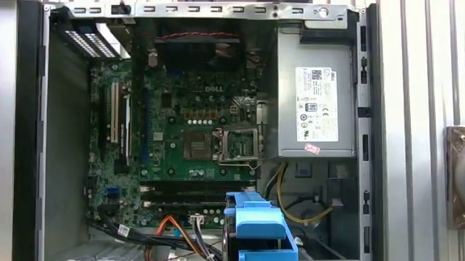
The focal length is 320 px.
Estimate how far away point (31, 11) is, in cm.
31.1
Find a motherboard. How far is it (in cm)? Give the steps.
Position in the image: (175, 143)
Edges: (91, 142), (259, 148)
Apparent span = sqrt((259 - 91)^2 + (148 - 142)^2) = 168 px
True span: about 24.4 cm
Depth = focal length * true span / apparent span = 320 * 24.4 / 168 = 46.5 cm
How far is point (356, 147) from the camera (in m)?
0.325
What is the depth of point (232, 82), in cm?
47.2
